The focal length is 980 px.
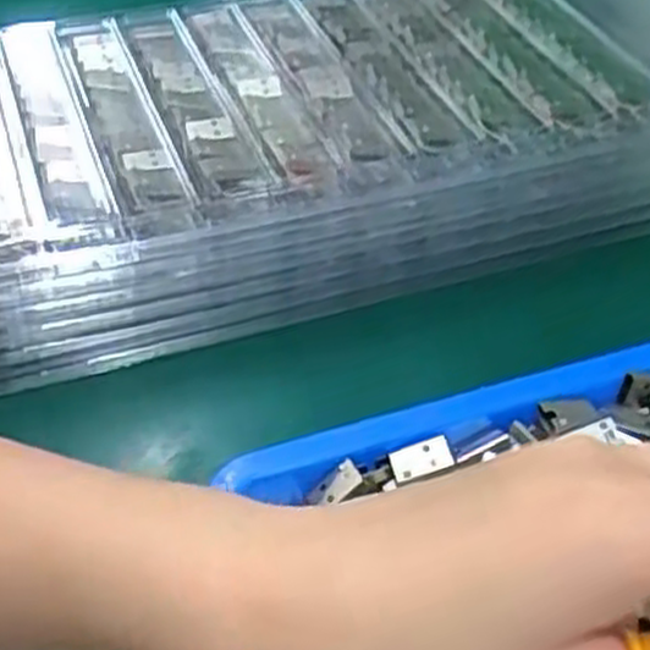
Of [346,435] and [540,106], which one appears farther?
[540,106]

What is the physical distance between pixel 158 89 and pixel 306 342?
0.404 feet

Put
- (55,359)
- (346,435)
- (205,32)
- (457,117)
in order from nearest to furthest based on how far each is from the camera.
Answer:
(346,435) < (55,359) < (457,117) < (205,32)

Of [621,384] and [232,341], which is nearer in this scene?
[621,384]

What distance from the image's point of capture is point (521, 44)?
42.8 cm

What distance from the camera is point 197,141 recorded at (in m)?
0.369

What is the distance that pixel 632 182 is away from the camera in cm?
39.6

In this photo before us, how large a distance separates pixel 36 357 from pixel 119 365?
0.031 meters

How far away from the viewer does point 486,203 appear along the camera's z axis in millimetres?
379

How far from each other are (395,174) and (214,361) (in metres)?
0.098

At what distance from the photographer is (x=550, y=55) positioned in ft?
1.384

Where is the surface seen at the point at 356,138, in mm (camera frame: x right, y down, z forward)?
(12, -70, 372)

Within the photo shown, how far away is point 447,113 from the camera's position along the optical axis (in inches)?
15.43

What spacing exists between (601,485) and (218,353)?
0.201 metres

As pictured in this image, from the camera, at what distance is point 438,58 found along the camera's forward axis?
1.369 feet

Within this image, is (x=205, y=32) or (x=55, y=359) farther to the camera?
(x=205, y=32)

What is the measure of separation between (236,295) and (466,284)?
0.309 feet

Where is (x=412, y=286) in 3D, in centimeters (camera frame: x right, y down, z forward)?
(3.4, -1.5, 38.5)

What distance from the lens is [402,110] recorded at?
0.388 metres

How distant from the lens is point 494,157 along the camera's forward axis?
1.230ft

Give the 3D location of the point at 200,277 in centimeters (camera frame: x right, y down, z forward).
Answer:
(-4.4, -1.7, 34.9)

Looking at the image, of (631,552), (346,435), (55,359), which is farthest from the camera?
(55,359)

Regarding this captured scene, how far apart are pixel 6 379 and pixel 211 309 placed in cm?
7.8
